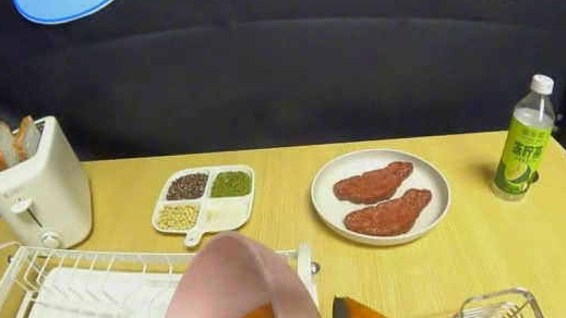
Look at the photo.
Of the green-labelled bottle near (524, 142) and the divided dish near (204, 202), which has the smaller depth?
=> green-labelled bottle
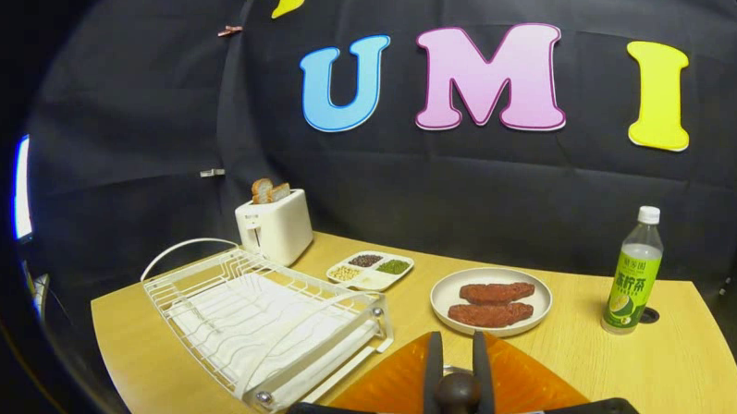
Of the dark round-ended spoon handle near (459, 395) and the desk near (675, 366), which has the smaller depth?
=> dark round-ended spoon handle
